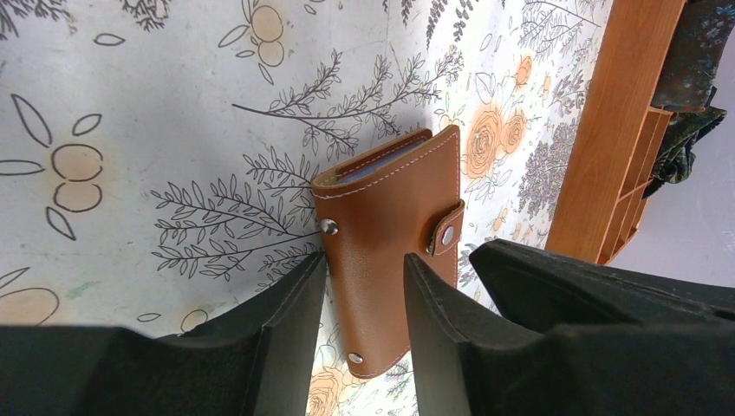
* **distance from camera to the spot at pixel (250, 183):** 0.118 m
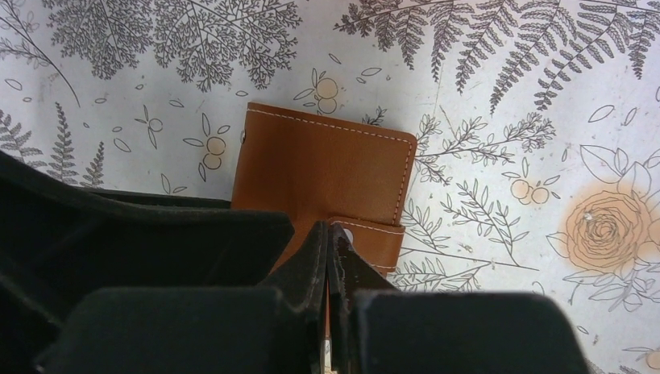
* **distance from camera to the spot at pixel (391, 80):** 0.163 m
